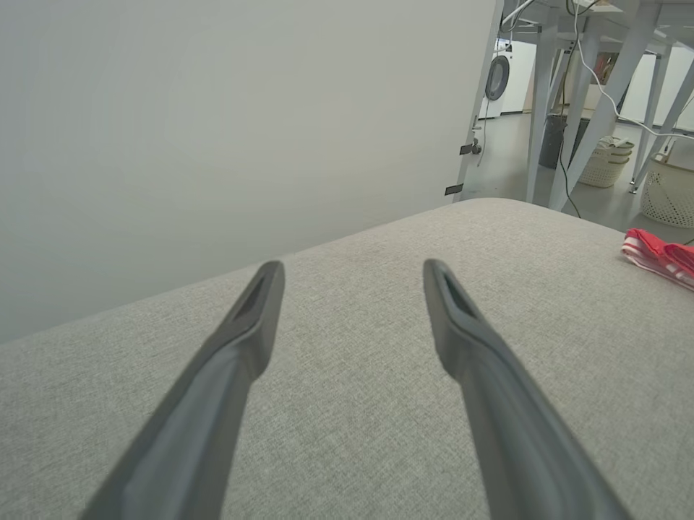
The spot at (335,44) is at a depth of 0.495 m.
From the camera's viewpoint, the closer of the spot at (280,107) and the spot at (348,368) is the spot at (348,368).
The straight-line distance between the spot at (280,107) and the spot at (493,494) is 0.514 m.
